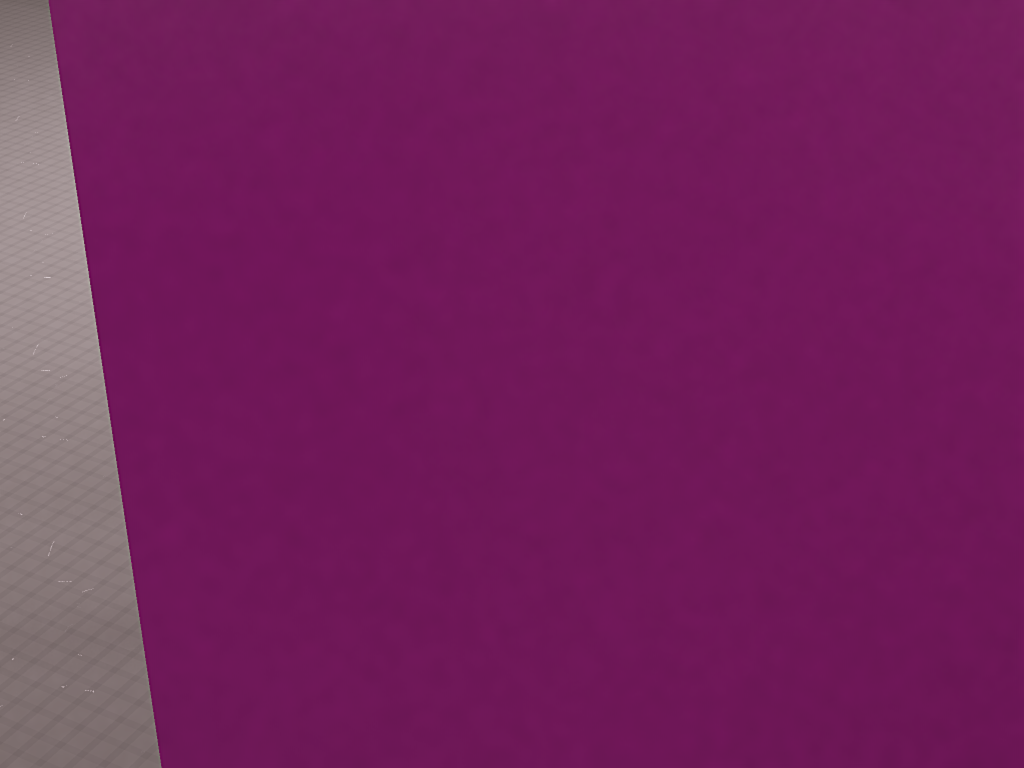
Say the depth of the spot at pixel (64, 379).
=> 1112 millimetres
Who is nearer to the camera, the spot at pixel (239, 209) or the spot at pixel (153, 638)?
=> The spot at pixel (239, 209)
how far is it the spot at pixel (234, 488) to the spot at pixel (153, 638)
=> 52 millimetres
Could you estimate how far the spot at pixel (544, 675) is from the camera?
=> 314 millimetres
Is it more than 200 millimetres from the camera to the spot at pixel (234, 488)? (Y/N)
=> Y
How much distance separates the camera from the spot at pixel (931, 746)?
=> 292 millimetres
